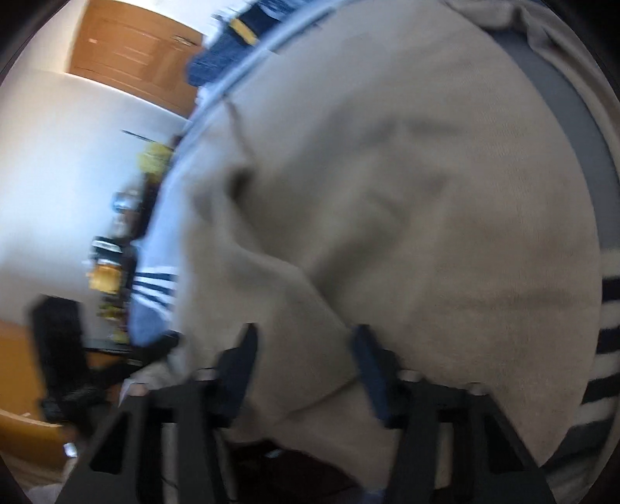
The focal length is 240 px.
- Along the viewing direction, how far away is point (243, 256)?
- 173 millimeters or so.
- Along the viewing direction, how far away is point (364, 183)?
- 139 millimeters or so.
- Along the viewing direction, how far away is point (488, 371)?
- 77 millimeters or so.
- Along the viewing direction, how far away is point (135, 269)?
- 1192 millimeters or so.
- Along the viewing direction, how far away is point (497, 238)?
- 87 millimeters or so.
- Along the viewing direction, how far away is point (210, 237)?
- 224 millimeters or so.
